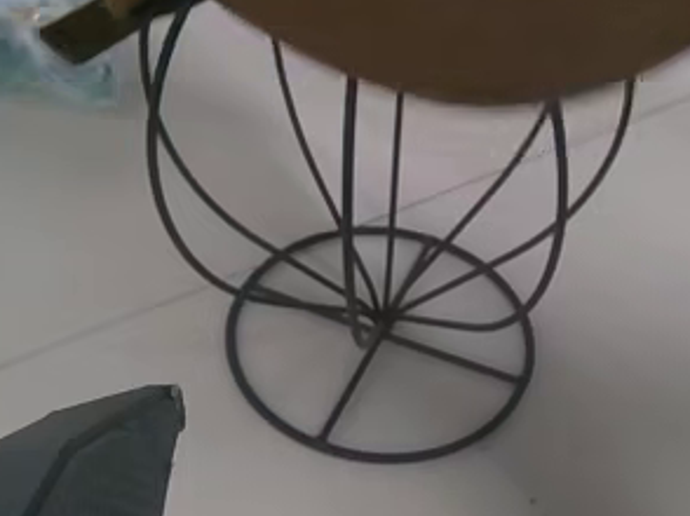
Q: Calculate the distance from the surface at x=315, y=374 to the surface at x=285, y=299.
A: The segment joining the surface at x=315, y=374 and the surface at x=285, y=299 has a length of 1.5 inches.
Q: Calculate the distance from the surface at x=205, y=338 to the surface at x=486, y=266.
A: The segment joining the surface at x=205, y=338 and the surface at x=486, y=266 has a length of 4.8 inches.
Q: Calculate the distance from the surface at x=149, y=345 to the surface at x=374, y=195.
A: The segment joining the surface at x=149, y=345 and the surface at x=374, y=195 has a length of 5.0 inches.
